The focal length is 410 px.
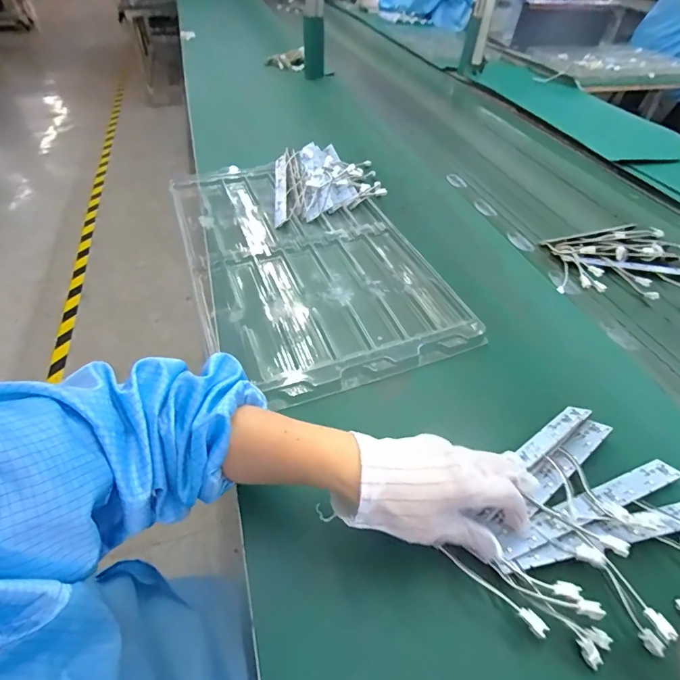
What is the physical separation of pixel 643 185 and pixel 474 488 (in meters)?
0.858

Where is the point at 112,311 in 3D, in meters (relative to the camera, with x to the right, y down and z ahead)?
(-0.829, -0.102, 1.482)

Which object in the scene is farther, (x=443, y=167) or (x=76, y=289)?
(x=76, y=289)

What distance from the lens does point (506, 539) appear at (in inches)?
12.88

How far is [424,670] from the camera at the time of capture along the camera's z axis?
0.279 m

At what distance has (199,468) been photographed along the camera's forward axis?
288 millimetres

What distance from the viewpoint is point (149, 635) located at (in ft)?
1.379

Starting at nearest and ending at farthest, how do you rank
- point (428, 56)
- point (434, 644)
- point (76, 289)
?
point (434, 644)
point (428, 56)
point (76, 289)

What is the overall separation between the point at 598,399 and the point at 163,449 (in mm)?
457

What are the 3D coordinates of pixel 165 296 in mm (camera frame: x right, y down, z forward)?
(-655, -164, 1529)

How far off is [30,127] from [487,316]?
2620 millimetres

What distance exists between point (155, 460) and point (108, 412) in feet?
0.154

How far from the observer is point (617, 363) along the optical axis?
1.601 feet

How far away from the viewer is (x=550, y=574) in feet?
1.016

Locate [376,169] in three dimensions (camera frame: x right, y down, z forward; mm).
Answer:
(70, -332, 789)

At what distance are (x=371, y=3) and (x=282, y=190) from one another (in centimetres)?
186.4

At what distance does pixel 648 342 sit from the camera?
506 millimetres

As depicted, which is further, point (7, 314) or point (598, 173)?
point (7, 314)

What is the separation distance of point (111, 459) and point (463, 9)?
7.531 ft

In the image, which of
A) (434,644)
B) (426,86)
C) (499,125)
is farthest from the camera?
(426,86)

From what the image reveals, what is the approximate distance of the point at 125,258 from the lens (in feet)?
5.424

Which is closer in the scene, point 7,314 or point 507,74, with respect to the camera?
point 507,74

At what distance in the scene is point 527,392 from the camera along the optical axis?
486mm
